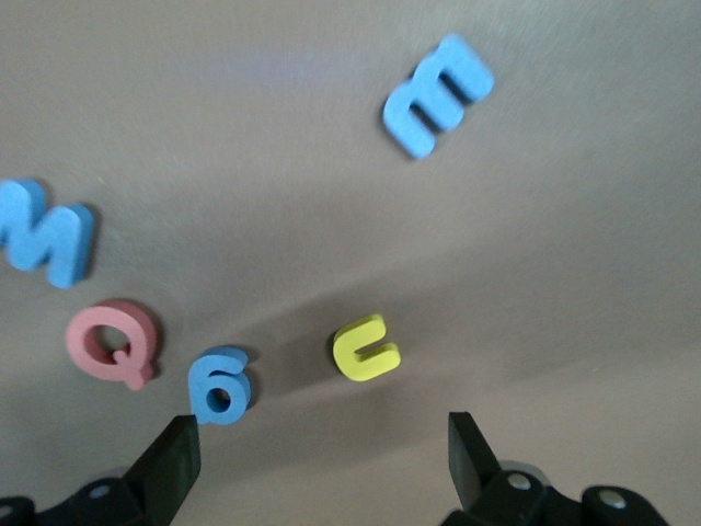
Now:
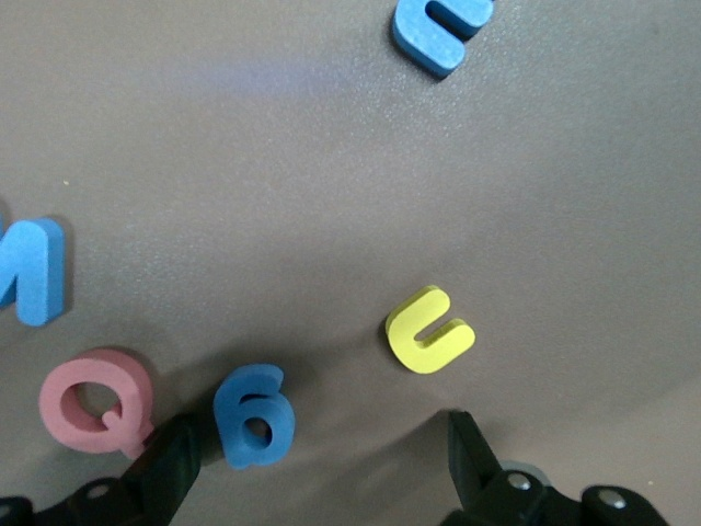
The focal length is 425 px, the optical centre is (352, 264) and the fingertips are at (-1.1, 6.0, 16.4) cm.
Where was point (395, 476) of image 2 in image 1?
[320, 450]
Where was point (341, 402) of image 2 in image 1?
[288, 388]
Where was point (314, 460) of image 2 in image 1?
[260, 426]
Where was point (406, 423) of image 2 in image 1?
[335, 414]
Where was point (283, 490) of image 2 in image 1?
[232, 444]
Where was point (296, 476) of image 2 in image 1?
[244, 435]
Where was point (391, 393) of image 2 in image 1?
[327, 390]
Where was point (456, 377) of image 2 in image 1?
[379, 389]
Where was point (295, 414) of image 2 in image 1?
[251, 390]
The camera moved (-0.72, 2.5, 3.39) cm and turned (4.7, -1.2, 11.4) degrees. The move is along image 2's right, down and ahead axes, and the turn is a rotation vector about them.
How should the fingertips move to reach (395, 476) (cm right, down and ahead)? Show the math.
Same point in image 1: (320, 450)
Lens distortion: small
With the camera's turn undone = (320, 450) rotated by (-4.7, 1.2, -11.4) degrees = (370, 495)
Disparity in x = 370 - 395 = -25 px
Pixels from centre = 370 - 352 = 18 px
Depth = (focal length * move right - pixels from centre * move ahead) / disparity = (425 * (-0.72) - 18 * 3.39) / (-25) = (-306 - 61.02) / (-25) = -367.02 / (-25) = 14.7 cm
Right of the camera = (x - centre x) * depth / focal length = (395 - 352) * 14.7 / 425 = 1.5 cm
Down from the camera = (y - centre y) * depth / focal length = (476 - 264) * 14.7 / 425 = 7.3 cm
From the fingertips = (right, down, depth) - fingertips = (1.5, 7.3, 14.7) - (-1.1, 6.0, 16.4) = (2.6, 1.3, -1.7) cm
Between the fingers? maybe
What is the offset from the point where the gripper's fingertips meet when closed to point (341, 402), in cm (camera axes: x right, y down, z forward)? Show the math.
Same point in image 1: (288, 388)
Lens distortion: small
With the camera's turn undone = (288, 388) rotated by (-4.7, 1.2, -11.4) degrees = (325, 436)
Disparity in y = 436 - 402 = 34 px
Pixels from centre = 436 - 264 = 172 px
Depth = (focal length * move down - pixels from centre * move ahead) / disparity = (425 * 2.5 - 172 * 3.39) / 34 = (1062.5 - 583.08) / 34 = 479.42 / 34 = 14.1 cm
Right of the camera = (x - centre x) * depth / focal length = (341 - 352) * 14.1 / 425 = -0.4 cm
Down from the camera = (y - centre y) * depth / focal length = (402 - 264) * 14.1 / 425 = 4.6 cm
From the fingertips = (right, down, depth) - fingertips = (-0.4, 4.6, 14.1) - (-1.1, 6.0, 16.4) = (0.7, -1.4, -2.3) cm
Between the fingers? maybe
